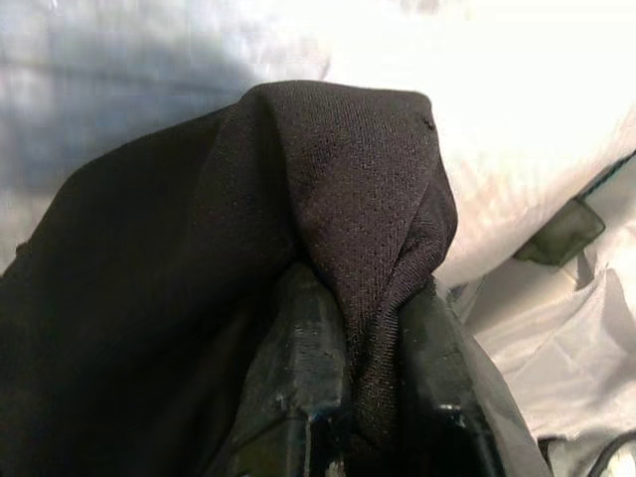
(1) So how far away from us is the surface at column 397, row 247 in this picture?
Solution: 7.1 centimetres
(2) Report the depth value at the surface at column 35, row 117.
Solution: 10.0 centimetres
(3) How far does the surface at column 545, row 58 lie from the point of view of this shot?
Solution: 19.0 centimetres
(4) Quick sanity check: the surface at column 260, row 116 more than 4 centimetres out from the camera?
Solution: yes
